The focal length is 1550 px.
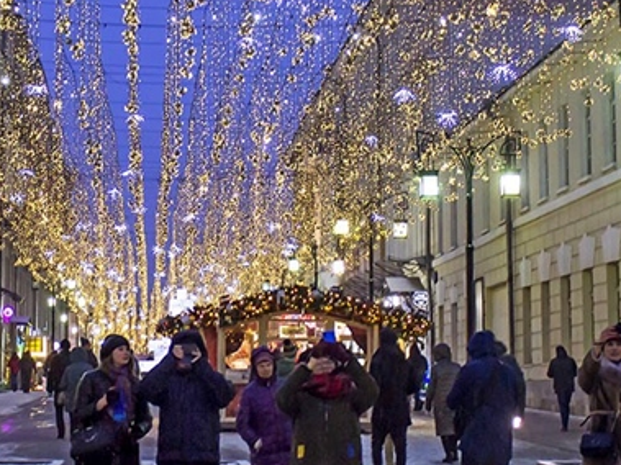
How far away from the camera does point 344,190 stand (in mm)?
47506

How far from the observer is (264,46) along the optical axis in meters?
36.8

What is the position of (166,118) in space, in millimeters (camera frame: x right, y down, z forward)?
(-4534, -3592, 48540)

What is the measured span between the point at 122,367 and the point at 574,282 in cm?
3001

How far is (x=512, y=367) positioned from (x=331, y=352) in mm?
4459

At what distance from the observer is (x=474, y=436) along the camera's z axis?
12855 millimetres

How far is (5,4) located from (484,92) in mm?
21184

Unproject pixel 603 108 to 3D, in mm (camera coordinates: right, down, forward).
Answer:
(6904, -2940, 37549)

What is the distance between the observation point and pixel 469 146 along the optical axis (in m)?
35.7

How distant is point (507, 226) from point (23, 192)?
2408cm

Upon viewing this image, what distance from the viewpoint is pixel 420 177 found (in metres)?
35.9

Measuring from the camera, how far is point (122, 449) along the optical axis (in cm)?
1116

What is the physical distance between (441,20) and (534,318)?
10537 mm

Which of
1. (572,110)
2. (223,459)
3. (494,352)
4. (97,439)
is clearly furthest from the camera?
(572,110)

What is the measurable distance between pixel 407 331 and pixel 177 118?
39.2 ft

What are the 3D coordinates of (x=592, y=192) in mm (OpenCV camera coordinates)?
(6728, -974, 38108)

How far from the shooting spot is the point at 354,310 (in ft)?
109

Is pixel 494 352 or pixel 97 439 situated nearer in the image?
pixel 97 439

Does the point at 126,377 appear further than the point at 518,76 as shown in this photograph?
No

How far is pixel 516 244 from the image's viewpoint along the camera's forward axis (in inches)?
1872

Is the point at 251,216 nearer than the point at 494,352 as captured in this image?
No

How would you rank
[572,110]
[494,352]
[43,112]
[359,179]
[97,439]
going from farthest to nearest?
[43,112] → [359,179] → [572,110] → [494,352] → [97,439]

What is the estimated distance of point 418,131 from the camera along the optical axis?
126ft
